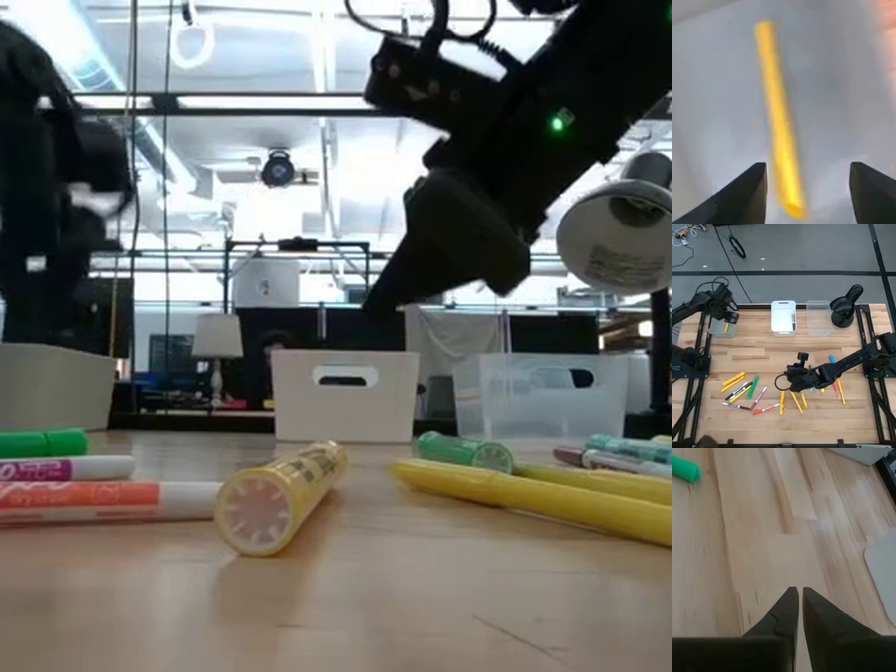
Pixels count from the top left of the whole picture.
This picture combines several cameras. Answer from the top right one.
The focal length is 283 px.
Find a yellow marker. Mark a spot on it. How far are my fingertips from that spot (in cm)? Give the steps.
Where the fingertips would meet: pixel (811, 177), depth ≈ 11.0 cm
Yellow marker: pixel (778, 146), depth ≈ 19.6 cm
Ahead = object depth - fingertip depth = 19.6 - 11.0 = 8.6 cm
Right of the fingertips ≈ -1.4 cm
Down from the fingertips ≈ -0.6 cm
Total distance = √(ahead² + right² + down²) = √(8.6² + (-1.4)² + (-0.6)²) = 8.7 cm
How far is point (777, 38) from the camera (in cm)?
18.8
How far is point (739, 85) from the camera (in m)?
0.19
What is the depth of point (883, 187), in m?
0.08
